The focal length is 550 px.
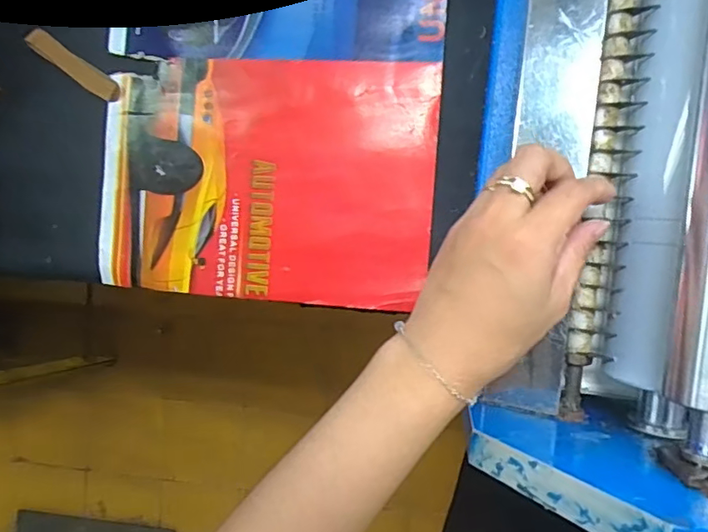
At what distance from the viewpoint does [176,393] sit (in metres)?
1.278

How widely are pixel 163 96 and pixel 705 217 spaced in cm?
41.4

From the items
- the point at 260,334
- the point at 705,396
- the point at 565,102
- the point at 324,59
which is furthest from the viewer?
the point at 260,334

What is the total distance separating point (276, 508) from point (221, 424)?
109.3 cm

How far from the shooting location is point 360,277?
461 millimetres

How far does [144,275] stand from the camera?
0.484 meters

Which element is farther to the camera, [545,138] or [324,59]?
[324,59]

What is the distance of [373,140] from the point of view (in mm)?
455

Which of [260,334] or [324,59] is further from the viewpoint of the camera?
[260,334]

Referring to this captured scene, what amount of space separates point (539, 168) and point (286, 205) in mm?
244

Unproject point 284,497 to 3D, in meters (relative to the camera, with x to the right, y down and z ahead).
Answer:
(-0.033, 0.109, 0.259)

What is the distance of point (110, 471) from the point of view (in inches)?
51.66

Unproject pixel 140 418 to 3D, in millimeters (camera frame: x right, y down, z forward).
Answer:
(-508, 362, 1308)

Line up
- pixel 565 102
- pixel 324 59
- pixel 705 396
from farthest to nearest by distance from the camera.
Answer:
pixel 324 59 > pixel 565 102 > pixel 705 396

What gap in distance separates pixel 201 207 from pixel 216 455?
96.4 centimetres

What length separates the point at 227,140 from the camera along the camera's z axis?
0.468 m

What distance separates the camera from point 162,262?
48.2cm

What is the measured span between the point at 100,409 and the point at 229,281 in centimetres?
102.1

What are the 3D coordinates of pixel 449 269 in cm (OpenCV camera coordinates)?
(4.9, 0.2, 28.2)

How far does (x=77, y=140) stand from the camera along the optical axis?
48.8cm

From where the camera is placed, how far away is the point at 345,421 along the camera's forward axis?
27.7 centimetres

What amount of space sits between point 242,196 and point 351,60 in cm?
14.4

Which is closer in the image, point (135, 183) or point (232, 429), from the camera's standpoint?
point (135, 183)
